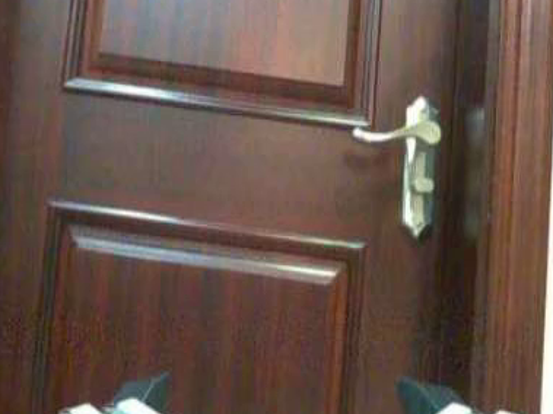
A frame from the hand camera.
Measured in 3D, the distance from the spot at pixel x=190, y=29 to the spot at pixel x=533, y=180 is 47 centimetres.
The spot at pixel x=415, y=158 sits 66 centimetres from the camera.
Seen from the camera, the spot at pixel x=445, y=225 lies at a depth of 66 centimetres.
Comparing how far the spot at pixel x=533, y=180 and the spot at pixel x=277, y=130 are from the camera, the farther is the spot at pixel x=277, y=130.
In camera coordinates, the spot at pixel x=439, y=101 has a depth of 68 centimetres.
